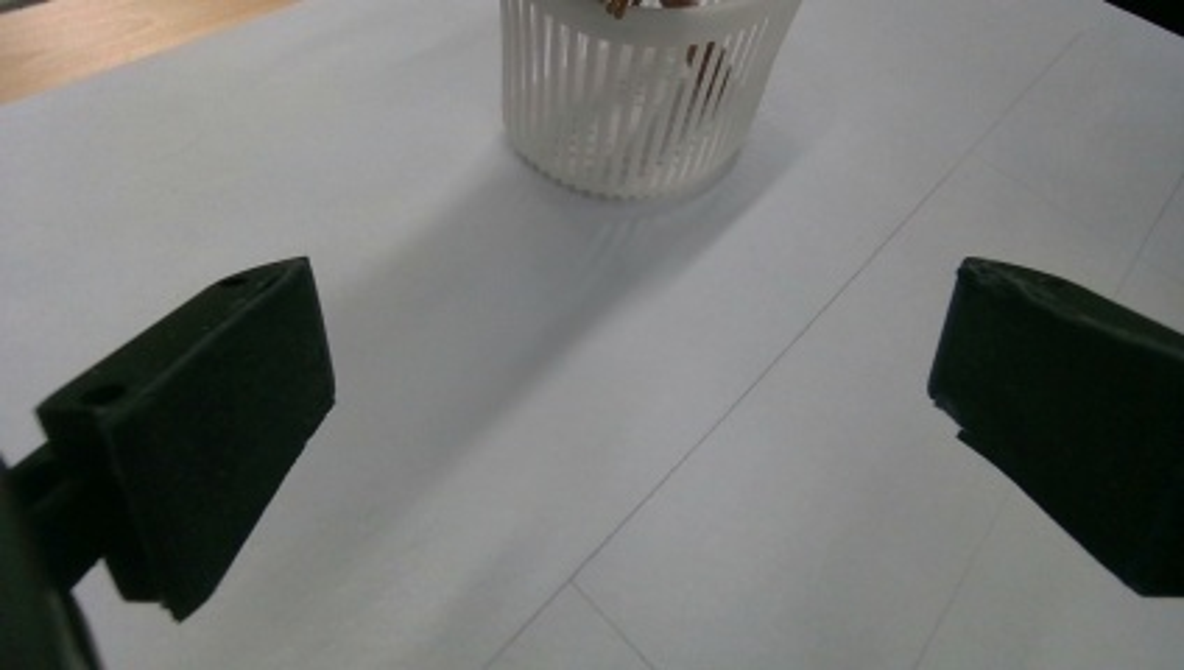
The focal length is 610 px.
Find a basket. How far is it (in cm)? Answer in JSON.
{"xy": [643, 96], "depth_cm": 21.9}
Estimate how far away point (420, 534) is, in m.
0.187
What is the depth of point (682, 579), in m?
0.190
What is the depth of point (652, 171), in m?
0.255
